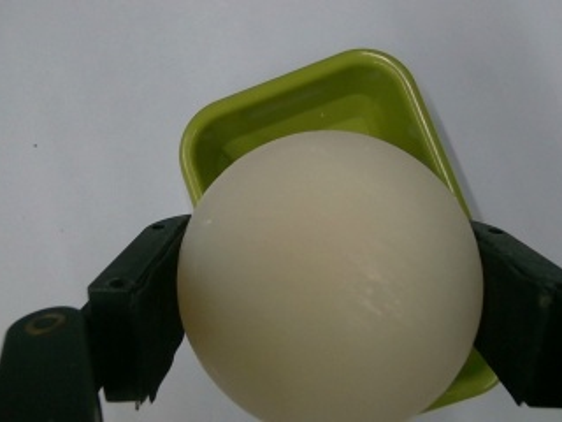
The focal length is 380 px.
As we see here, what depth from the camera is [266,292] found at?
72 millimetres

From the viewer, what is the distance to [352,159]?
0.08 meters

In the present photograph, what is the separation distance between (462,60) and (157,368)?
0.17 m

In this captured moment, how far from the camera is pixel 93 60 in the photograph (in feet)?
0.63

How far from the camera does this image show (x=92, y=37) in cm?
19.3

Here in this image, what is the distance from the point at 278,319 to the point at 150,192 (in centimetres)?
12.8

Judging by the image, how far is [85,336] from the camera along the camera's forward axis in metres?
0.06

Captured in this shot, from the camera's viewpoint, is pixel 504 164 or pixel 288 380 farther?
pixel 504 164

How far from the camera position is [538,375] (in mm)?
68

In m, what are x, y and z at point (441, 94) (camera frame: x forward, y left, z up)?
(0.168, -0.071, 0.052)

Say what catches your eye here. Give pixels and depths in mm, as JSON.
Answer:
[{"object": "smooth cream-white ball", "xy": [331, 278], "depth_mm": 70}, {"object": "lime-green rounded-square plastic tray", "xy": [297, 87], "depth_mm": 144}, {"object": "white-covered desk", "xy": [16, 132], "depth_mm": 193}]

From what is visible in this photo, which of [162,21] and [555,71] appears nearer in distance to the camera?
[555,71]

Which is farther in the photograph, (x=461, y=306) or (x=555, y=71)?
(x=555, y=71)

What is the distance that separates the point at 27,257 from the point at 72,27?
11.9cm

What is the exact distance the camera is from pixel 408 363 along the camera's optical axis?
7.1cm

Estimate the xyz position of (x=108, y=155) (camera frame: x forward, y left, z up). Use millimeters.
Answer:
(185, 84, 27)

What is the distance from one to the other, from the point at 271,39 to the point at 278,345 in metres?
0.15

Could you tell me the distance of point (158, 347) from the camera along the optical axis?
7.5cm
